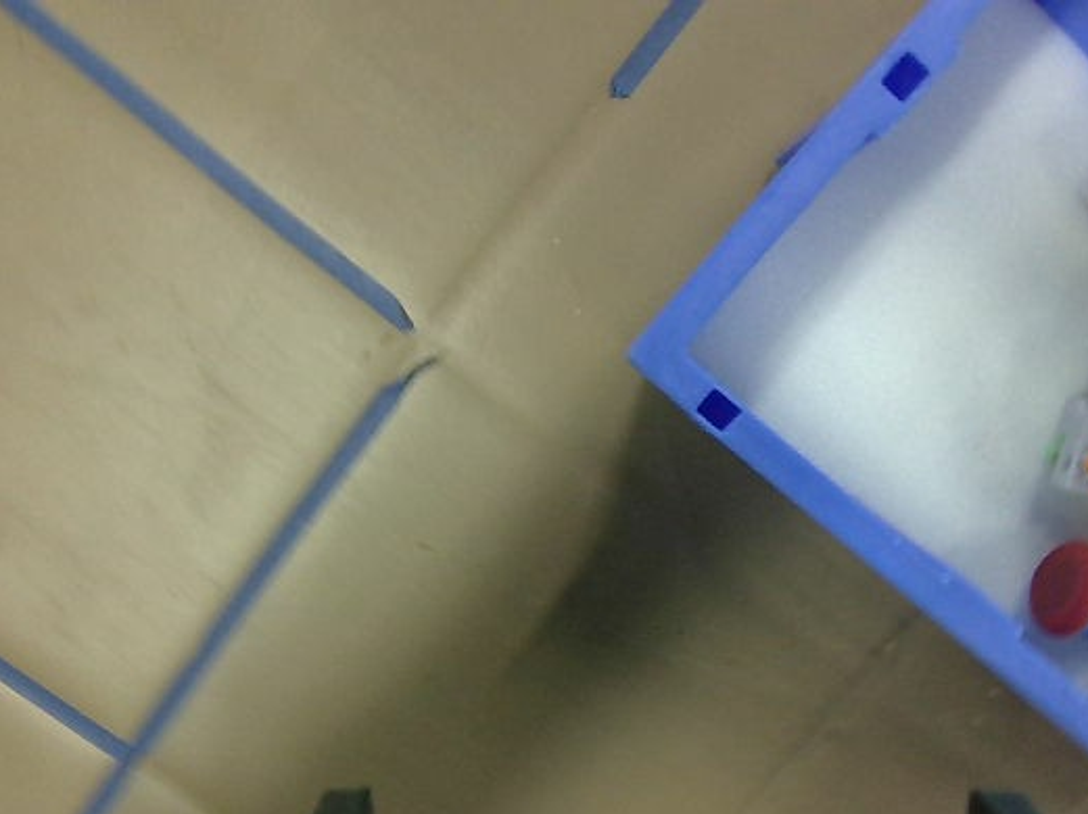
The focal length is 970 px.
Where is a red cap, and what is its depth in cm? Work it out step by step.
Pixel: (1072, 579)
Endpoints: (1070, 543), (1070, 635)
Apparent span = 635 − 543 = 92 px
Actual span ≈ 3.6 cm
Distance = focal length × actual span ÷ apparent span = 970 × 3.6 ÷ 92 = 38.0 cm
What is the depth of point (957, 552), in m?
0.39
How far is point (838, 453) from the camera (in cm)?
38.7
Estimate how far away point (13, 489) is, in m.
0.42
